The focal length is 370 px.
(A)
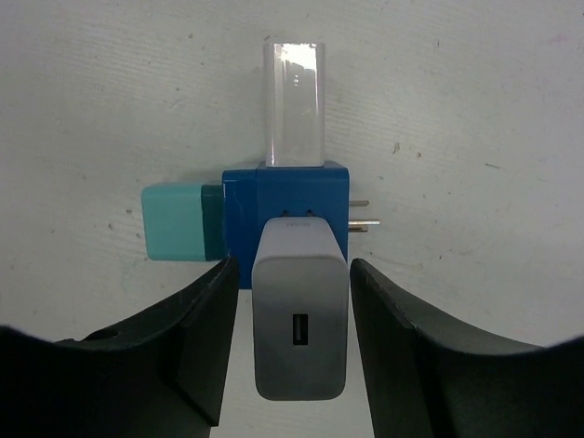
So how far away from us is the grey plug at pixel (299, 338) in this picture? 0.115 m
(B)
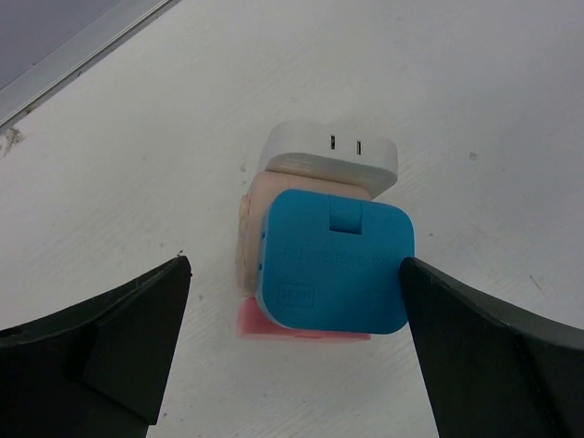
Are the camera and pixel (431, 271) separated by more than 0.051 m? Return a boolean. True
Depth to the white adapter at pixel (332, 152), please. 0.152 m
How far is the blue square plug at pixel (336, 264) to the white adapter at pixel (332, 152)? 0.046 m
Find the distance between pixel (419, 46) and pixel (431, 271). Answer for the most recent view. 0.169 m
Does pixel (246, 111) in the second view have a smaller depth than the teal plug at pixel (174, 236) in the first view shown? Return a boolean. False
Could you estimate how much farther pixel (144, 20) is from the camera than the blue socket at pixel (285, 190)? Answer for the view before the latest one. 0.042 m
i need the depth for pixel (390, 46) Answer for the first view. 0.214 m
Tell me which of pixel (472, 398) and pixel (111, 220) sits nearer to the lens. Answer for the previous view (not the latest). Pixel (472, 398)
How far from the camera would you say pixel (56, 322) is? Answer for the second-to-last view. 0.238 m
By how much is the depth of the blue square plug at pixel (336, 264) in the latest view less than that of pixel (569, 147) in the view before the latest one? 0.086 m
